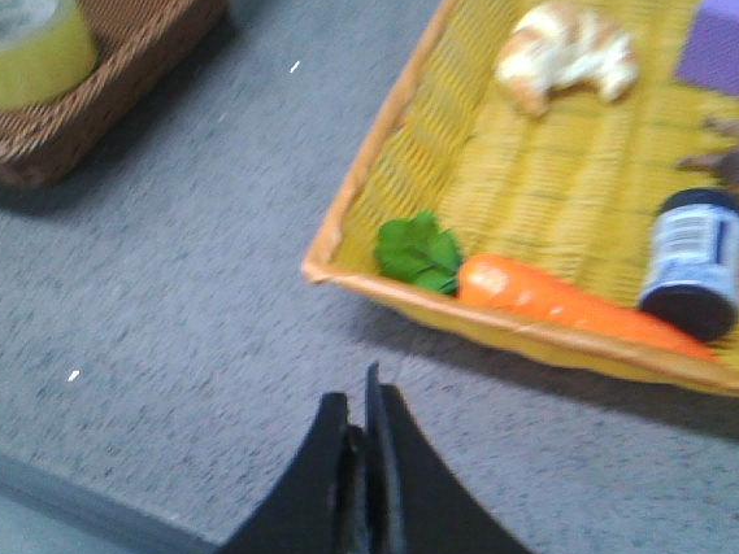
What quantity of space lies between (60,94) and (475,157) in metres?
0.339

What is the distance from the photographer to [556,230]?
16.30 inches

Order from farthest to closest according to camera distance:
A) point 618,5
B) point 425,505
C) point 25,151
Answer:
point 618,5 > point 25,151 > point 425,505

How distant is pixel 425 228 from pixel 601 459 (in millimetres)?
146

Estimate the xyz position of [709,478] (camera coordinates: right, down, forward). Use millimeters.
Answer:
(163, 96, 317)

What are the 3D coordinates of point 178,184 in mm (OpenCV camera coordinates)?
(-141, -68, 467)

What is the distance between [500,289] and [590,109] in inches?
8.65

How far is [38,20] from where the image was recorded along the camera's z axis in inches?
20.01

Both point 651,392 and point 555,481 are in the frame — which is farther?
point 651,392

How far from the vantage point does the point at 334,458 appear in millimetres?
87

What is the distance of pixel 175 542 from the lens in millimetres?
319

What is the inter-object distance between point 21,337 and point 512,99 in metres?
0.377

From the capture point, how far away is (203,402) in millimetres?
353

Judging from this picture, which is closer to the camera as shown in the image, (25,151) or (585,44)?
(25,151)

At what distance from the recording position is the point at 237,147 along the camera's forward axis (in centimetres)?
49.1

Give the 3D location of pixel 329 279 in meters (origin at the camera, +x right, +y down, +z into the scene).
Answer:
(-0.020, 0.001, 0.315)

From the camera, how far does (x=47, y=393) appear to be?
361 millimetres

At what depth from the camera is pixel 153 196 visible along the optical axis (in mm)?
460

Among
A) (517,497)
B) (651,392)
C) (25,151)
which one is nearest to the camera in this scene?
(517,497)

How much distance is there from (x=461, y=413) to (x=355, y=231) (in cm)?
11.4

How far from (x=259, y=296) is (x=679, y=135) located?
317mm

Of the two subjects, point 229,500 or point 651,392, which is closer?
point 229,500

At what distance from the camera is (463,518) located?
0.242 feet
